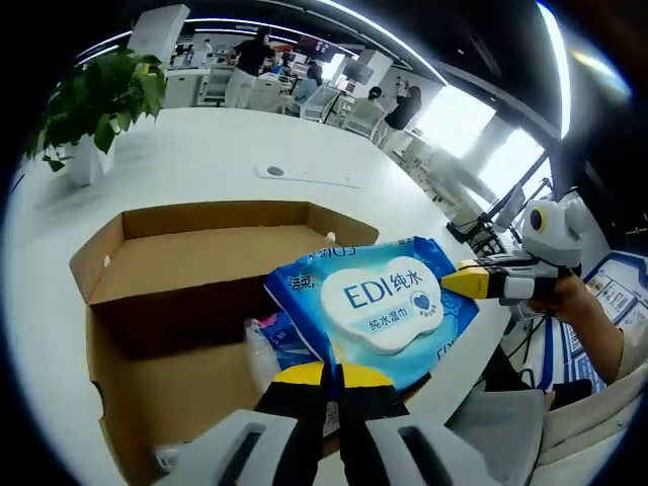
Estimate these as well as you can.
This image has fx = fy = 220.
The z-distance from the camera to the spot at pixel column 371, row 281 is 0.158 metres.
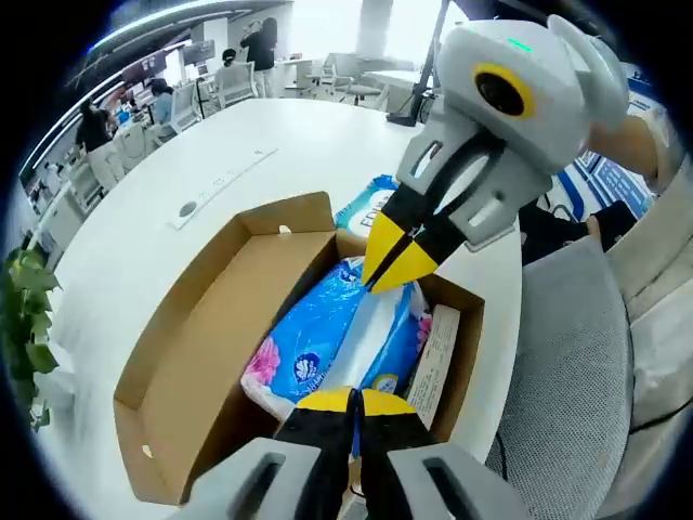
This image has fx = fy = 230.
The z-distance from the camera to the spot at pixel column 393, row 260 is 0.141 metres.
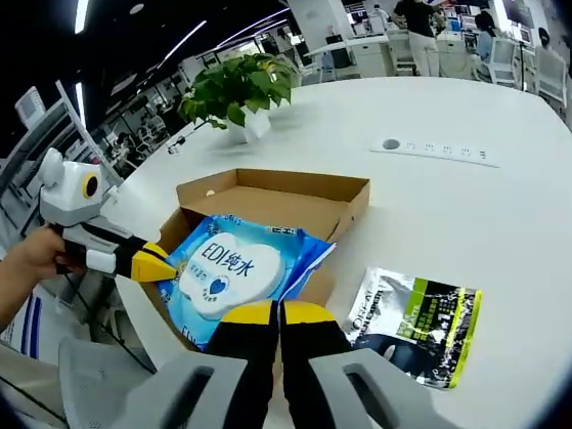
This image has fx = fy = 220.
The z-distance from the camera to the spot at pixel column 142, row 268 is 0.171 metres.
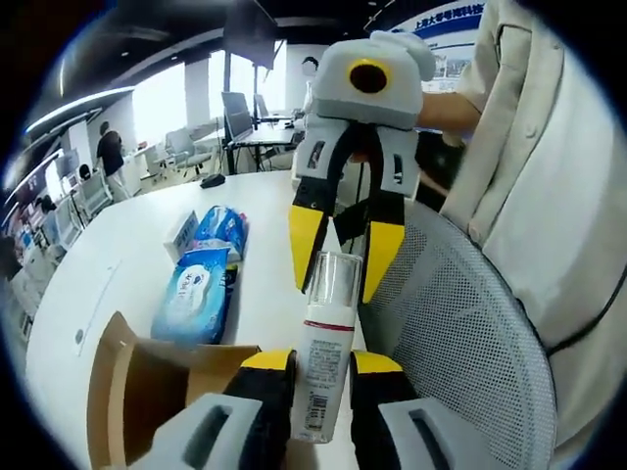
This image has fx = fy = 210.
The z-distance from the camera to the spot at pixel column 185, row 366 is 0.190 metres.
